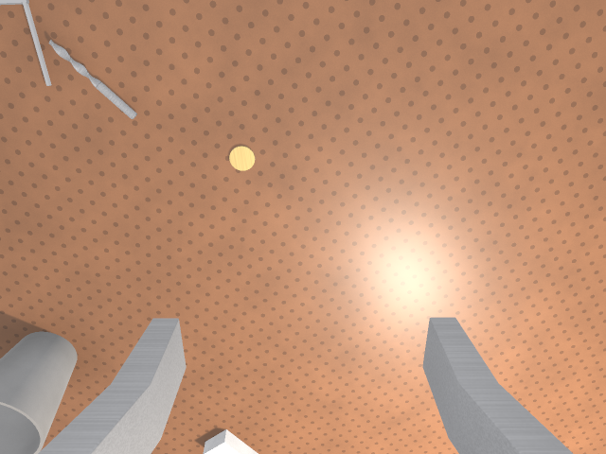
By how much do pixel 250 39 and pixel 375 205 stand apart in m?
0.181

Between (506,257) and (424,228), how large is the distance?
9.4 centimetres

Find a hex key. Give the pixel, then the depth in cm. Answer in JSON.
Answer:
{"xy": [33, 34], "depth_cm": 32.5}

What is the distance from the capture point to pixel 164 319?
13.7cm

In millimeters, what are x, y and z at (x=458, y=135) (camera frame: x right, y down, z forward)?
(136, -80, 375)

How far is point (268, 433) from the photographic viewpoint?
541mm

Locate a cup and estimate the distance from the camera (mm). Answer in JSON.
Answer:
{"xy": [32, 390], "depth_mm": 391}

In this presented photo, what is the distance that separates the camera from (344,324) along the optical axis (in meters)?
0.466

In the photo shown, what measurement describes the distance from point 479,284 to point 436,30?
0.254 m

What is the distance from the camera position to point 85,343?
46.6cm

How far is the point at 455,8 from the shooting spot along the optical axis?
33.0 centimetres

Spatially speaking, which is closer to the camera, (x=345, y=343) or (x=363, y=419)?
(x=345, y=343)

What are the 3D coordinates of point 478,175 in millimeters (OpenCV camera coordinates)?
(161, -47, 392)

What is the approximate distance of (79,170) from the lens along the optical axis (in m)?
0.378

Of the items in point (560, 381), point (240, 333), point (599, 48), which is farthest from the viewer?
point (560, 381)

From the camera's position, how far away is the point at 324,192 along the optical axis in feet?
1.295

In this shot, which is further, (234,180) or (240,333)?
(240,333)

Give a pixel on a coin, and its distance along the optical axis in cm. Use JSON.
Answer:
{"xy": [241, 158], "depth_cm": 37.6}

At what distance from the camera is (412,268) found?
0.435 meters

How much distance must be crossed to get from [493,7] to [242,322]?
1.208 feet
